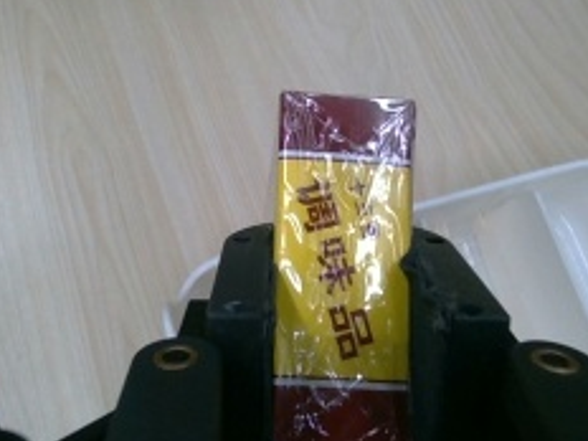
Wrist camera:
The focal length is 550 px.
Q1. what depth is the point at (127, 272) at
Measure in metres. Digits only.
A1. 0.280

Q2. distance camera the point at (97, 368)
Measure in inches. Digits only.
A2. 10.4

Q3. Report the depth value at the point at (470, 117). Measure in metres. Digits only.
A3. 0.328

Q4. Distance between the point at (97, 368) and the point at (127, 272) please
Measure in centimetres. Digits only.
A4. 4.9

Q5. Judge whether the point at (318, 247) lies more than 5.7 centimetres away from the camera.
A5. yes

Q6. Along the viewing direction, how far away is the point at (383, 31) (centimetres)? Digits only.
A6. 33.9

